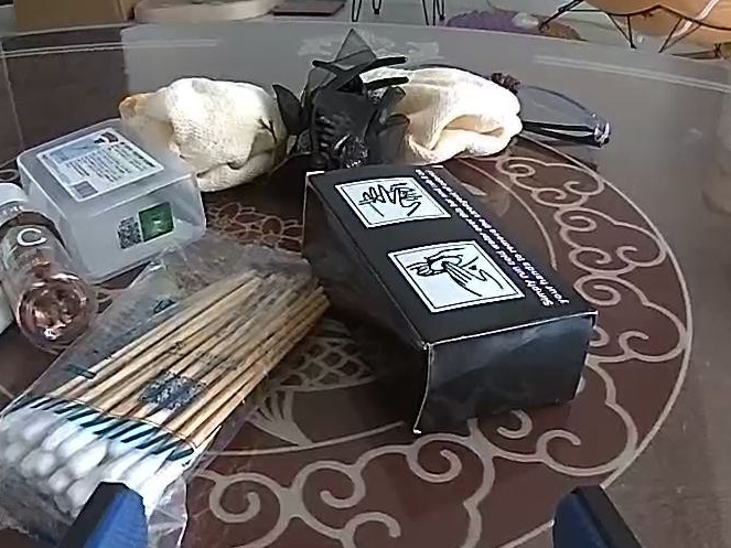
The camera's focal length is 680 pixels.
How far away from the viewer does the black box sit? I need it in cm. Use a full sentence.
The photo places the black box at a depth of 19.3 centimeters.
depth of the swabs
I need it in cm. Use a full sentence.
The swabs are at a depth of 19.0 centimeters.
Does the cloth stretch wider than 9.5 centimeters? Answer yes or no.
No.
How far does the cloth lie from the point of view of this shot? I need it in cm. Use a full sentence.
Looking through the camera, the cloth is about 29.0 centimeters away.
